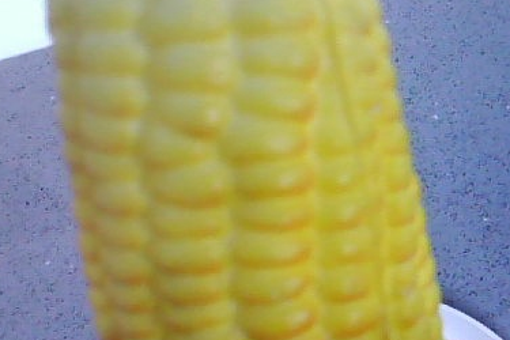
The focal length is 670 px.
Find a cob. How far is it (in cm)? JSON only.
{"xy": [257, 255], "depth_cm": 7.8}
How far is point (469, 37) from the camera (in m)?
0.479
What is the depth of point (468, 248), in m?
0.420
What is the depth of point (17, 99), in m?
0.512
